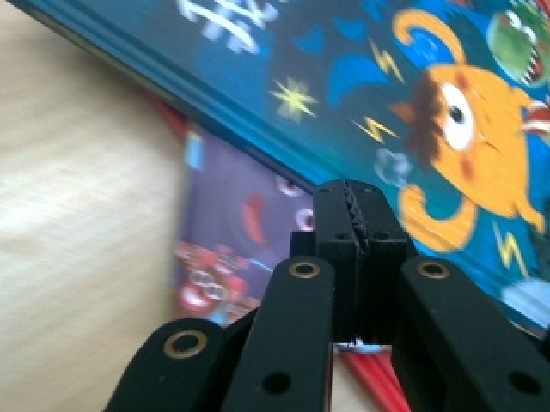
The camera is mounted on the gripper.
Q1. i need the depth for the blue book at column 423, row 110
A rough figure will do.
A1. The blue book at column 423, row 110 sits about 16 cm away.

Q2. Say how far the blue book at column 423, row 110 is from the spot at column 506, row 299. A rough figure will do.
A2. That's roughly 9 cm.

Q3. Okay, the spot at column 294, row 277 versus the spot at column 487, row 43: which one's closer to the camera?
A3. The spot at column 294, row 277 is nearer the lens.

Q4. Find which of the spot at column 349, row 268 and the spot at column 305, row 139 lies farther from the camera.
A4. That would be the spot at column 305, row 139.

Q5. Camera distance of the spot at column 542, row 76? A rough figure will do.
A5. It's roughly 20 cm from the lens.

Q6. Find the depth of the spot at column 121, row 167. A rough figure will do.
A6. Roughly 14 cm.

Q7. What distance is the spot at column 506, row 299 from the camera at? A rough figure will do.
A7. Approximately 15 cm.

